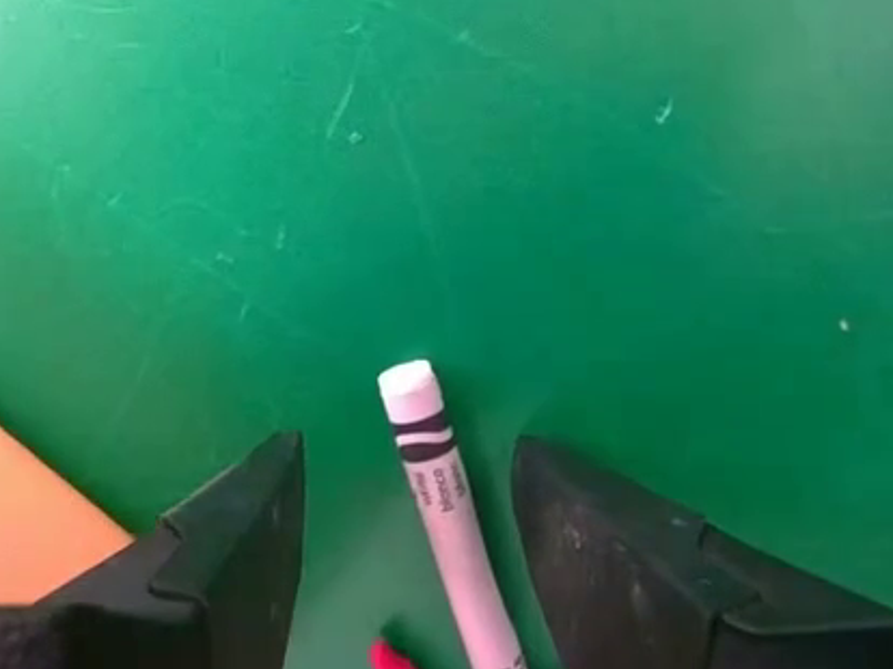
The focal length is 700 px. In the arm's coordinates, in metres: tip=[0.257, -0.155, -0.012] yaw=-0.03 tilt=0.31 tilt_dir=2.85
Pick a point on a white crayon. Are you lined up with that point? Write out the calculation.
White crayon: pixel (451, 540)
Spot straight below the gripper: (415, 462)
Error right in the image ≈ 0.007 m
Error up in the image ≈ -0.009 m
Image right, in the arm's axes = (cos(yaw), sin(yaw)) = (cos(-0.03), sin(-0.03)) = (1.000, -0.030)
Image up, in the arm's axes = (-sin(yaw), cos(yaw)) = (0.030, 1.000)
Move = error right × image right + error up × image up = 0.007 × (1.000, -0.030) + (-0.009) × (0.030, 1.000) = (0.007, -0.009) m
Target = tip + move = (0.257, -0.155) + (0.007, -0.009) = (0.264, -0.164) m
Length of the move = √(0.007² + (-0.009)²) = 0.011 m
Lined up (within 0.02 m)? 0.011 < 0.02, so yes
